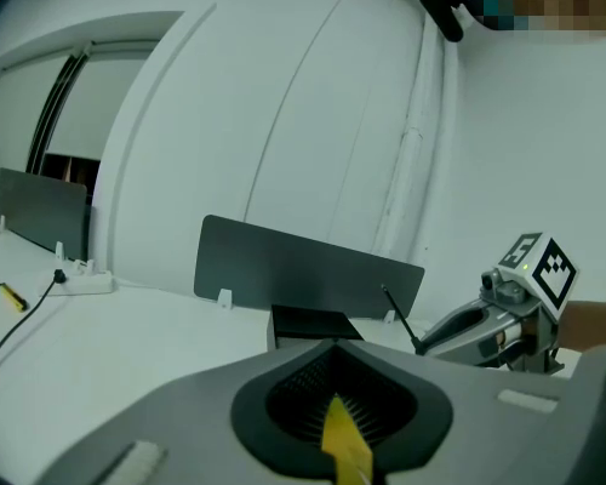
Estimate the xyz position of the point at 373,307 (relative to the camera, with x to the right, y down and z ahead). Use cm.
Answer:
(26.3, 24.8, 63.1)

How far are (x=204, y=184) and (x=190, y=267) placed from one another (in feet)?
0.909

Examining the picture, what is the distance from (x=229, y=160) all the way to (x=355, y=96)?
0.558 meters

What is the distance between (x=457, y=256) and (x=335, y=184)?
70.9 centimetres

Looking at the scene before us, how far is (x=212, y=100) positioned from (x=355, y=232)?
2.357ft

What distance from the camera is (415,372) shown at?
52mm

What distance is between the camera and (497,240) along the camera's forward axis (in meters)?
0.539

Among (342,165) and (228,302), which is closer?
(228,302)

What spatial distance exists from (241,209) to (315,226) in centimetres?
26.4

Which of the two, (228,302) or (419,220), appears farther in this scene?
(419,220)

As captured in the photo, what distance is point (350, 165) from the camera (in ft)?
2.173

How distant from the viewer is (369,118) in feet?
2.117

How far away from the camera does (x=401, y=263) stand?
2.044 feet

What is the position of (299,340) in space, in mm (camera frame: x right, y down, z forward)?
(-11, 202, 353)

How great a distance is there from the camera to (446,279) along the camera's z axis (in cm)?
74.2

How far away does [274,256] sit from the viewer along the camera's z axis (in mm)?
525

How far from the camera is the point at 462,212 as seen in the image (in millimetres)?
730

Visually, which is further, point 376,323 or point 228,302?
point 376,323

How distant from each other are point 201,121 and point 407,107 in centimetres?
87.4

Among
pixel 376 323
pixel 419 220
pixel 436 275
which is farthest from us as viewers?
pixel 436 275

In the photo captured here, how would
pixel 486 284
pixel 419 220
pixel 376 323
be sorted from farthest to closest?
pixel 419 220, pixel 376 323, pixel 486 284

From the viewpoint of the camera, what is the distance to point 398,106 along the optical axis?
25.98 inches

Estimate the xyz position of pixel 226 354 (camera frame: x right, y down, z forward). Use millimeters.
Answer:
(-167, 229, 339)
